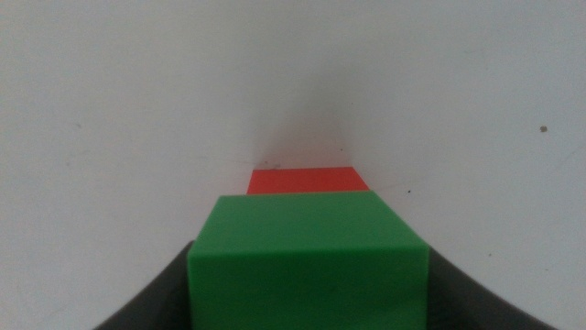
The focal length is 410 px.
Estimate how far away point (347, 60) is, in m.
0.187
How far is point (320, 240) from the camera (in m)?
0.098
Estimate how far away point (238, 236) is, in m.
0.104
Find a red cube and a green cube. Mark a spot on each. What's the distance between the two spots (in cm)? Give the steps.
Red cube: pixel (307, 180), depth ≈ 18.8 cm
Green cube: pixel (309, 257), depth ≈ 9.1 cm
Gap in the image plane ≈ 1.4 cm
Depth gap = 18.8 - 9.1 = 9.7 cm
Distance = √(gap in the image plane² + depth gap²) = √(1.4² + 9.7²) = 9.8 cm
